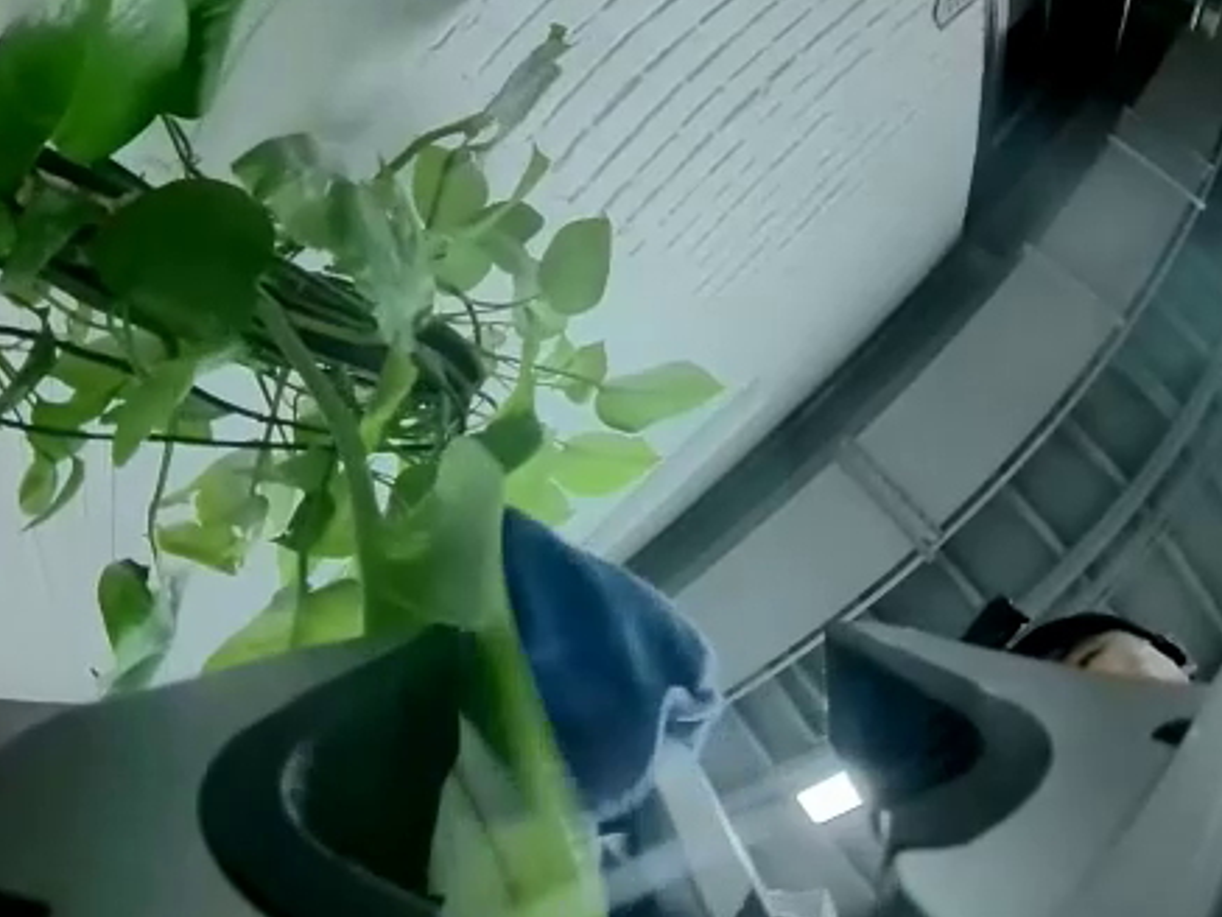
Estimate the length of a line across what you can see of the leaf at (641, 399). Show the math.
Real size ≈ 15.6 cm
Edge pixels: (597, 413), (715, 378)
Size in pixels = √((715 − 597)² + (413 − 378)²) = 123 px
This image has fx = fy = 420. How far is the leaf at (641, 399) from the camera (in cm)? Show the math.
Distance = focal length × real size / size in pixels = 420 × 15.6 / 123 = 53.3 cm
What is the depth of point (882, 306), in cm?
191.7
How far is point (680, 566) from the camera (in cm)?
246.2
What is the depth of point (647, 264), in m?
0.940
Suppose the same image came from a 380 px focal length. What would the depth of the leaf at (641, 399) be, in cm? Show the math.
Distance = focal length × real size / size in pixels = 380 × 15.6 / 123 = 48.2 cm
